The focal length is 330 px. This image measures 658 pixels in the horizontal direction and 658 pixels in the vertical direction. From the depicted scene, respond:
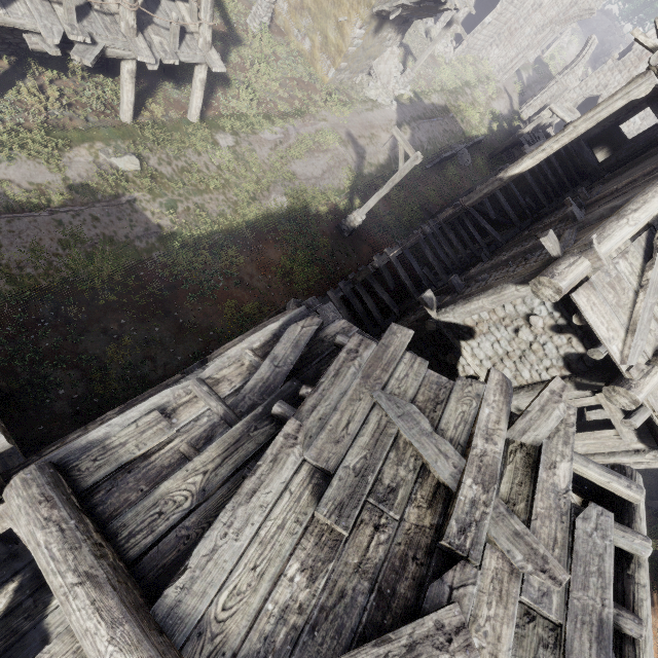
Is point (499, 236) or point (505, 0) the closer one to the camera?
point (499, 236)

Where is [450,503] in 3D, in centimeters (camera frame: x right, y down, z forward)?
(129, 184, 348)

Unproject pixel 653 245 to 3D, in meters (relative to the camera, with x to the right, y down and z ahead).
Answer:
(6.36, -1.64, 6.45)

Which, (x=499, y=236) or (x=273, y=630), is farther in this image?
(x=499, y=236)

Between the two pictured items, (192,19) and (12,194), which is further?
(192,19)

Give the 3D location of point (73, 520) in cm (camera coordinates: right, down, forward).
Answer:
(-238, 178, 306)

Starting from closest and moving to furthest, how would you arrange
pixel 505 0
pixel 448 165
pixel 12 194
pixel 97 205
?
pixel 12 194 → pixel 97 205 → pixel 448 165 → pixel 505 0

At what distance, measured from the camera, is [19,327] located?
26.4ft

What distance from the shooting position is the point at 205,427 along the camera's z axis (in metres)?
4.20

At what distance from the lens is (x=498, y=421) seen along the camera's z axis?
4199 mm

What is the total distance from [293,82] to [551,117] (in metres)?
20.1

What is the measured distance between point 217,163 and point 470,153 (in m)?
21.2

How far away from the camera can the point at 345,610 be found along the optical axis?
2.88m

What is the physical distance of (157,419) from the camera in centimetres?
410

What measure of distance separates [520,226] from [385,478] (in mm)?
12470

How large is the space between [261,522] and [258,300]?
942 cm

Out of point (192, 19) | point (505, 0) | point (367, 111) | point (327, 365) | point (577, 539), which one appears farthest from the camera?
point (505, 0)

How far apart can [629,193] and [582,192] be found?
82.9 inches

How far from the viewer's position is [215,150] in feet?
43.1

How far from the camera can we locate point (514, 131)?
3025 centimetres

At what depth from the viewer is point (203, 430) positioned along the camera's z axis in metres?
4.16

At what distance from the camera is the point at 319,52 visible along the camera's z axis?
18141mm

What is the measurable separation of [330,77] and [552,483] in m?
21.9
